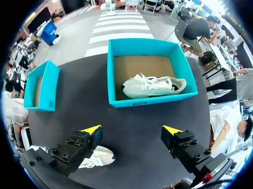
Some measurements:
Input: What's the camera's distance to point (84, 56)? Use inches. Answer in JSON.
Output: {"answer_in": 50.7}
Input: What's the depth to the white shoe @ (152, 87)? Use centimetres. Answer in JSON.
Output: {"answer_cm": 31.5}
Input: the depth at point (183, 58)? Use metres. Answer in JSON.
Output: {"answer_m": 0.340}
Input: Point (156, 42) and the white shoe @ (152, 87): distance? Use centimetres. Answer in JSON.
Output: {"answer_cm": 25.0}
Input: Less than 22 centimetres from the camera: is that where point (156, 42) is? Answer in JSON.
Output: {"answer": false}
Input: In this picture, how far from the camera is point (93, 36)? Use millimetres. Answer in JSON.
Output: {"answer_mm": 1423}
